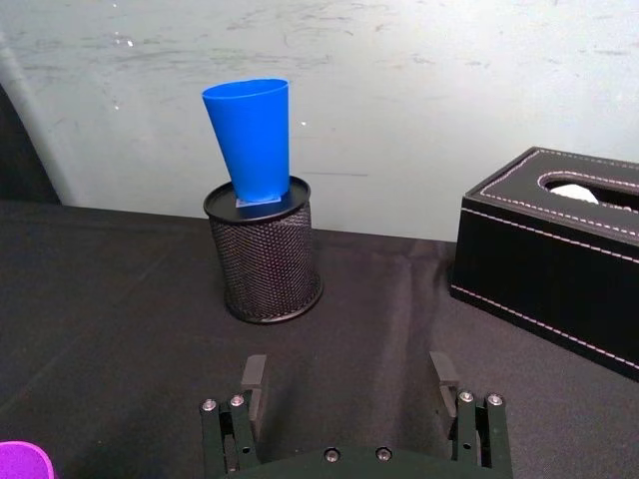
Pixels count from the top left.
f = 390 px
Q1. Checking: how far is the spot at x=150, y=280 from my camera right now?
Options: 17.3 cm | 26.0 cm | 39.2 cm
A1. 39.2 cm

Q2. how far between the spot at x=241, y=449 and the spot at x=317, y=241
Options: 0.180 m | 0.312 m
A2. 0.312 m

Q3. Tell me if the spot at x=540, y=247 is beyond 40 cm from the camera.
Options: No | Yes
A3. No

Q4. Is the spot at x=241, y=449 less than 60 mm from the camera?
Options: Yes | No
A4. No

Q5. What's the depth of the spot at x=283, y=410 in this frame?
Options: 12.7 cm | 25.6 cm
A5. 25.6 cm

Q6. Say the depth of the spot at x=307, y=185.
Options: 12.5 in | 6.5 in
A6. 12.5 in

